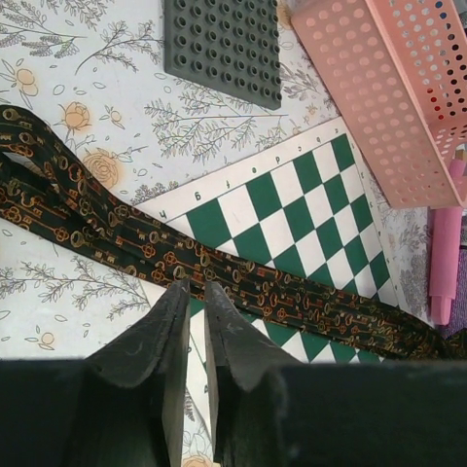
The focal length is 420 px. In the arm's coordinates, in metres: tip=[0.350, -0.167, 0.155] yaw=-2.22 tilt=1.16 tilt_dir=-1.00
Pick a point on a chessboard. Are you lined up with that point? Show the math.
Chessboard: pixel (279, 209)
Where the gripper would land if it went straight down: (53, 297)
Offset right in the image ≈ 0.209 m
Offset up in the image ≈ 0.087 m
Image right, in the arm's axes = (cos(yaw), sin(yaw)) = (cos(-2.22), sin(-2.22)) = (-0.605, -0.797)
Image up, in the arm's axes = (-sin(yaw), cos(yaw)) = (0.797, -0.605)
Move = offset right × image right + offset up × image up = 0.209 × (-0.605, -0.797) + 0.087 × (0.797, -0.605) = (-0.057, -0.219) m
New position = tip + move = (0.350, -0.167) + (-0.057, -0.219) = (0.293, -0.386) m
Distance to move = √((-0.057)² + (-0.219)²) = 0.226 m
Lined up (within 0.02 m)? 0.226 ≥ 0.02, so no
